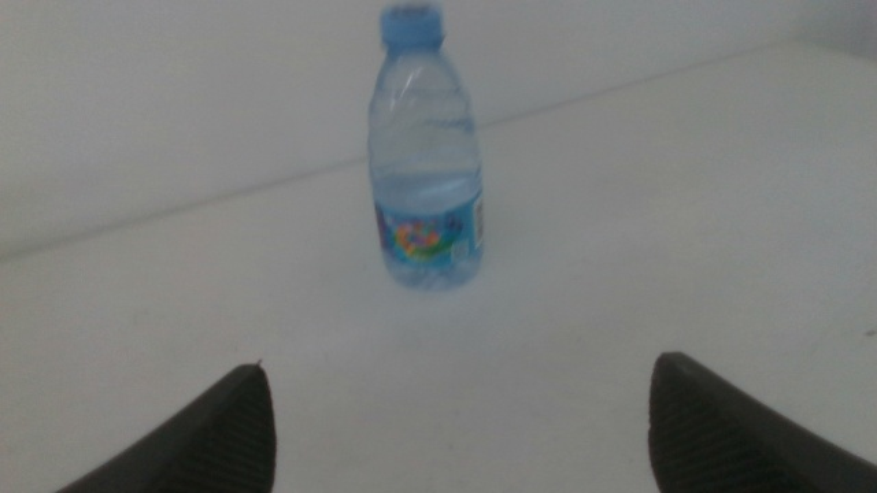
1. Tool tip moves 31 cm along its heading. Still short of the bottle afterwards? (yes/no)
No.
2. Sideways move to line up with the bottle, please. (in centimeters)
Estimate: 1.1 cm left.
